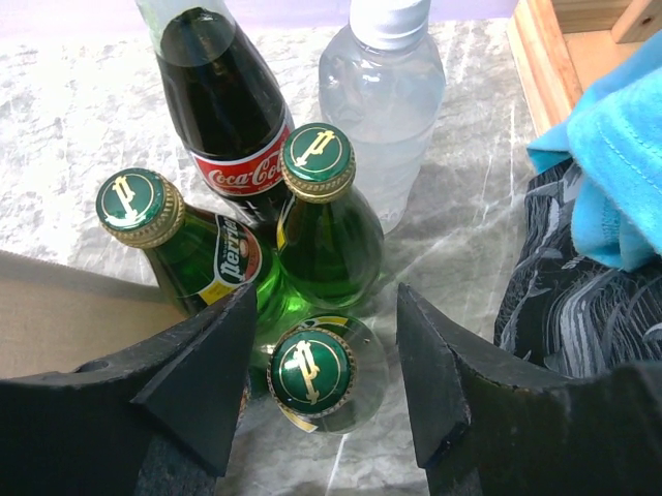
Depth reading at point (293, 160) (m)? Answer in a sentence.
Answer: Point (293, 160) sits 0.147 m from the camera.
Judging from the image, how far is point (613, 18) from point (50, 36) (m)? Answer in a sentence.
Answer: Measured in 3D, the distance from point (613, 18) to point (50, 36) is 0.549 m.
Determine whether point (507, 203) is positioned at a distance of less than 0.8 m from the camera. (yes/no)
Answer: yes
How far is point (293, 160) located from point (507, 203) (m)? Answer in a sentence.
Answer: The actual distance between point (293, 160) and point (507, 203) is close to 0.249 m.
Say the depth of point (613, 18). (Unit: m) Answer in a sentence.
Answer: The range from the camera to point (613, 18) is 0.376 m.
